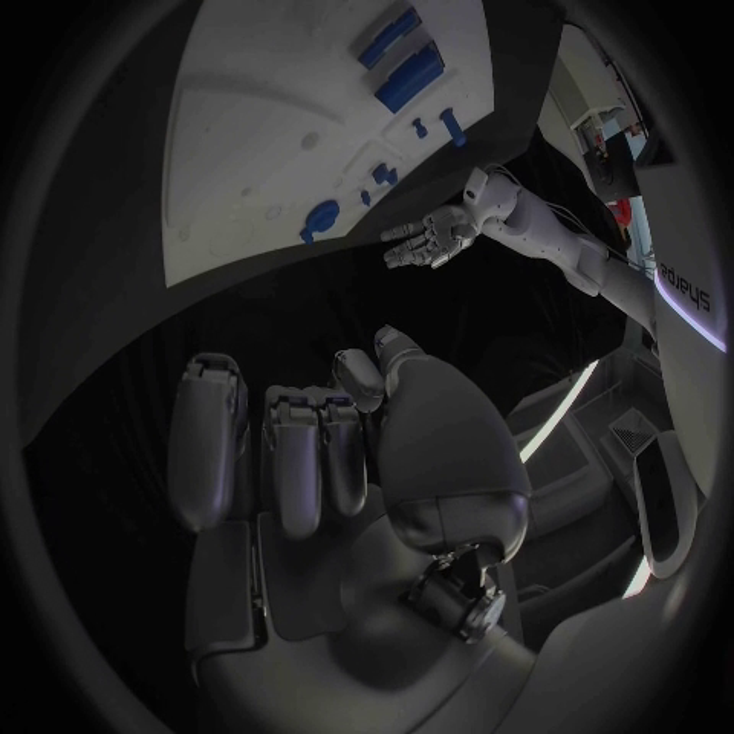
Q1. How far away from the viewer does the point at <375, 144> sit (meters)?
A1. 0.196

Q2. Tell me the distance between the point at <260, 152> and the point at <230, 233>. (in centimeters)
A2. 8.9

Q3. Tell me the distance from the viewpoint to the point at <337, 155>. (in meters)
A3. 0.183

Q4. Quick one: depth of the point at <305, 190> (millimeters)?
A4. 209

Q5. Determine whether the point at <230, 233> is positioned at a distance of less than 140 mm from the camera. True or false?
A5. False.

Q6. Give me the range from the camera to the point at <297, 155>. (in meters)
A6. 0.144

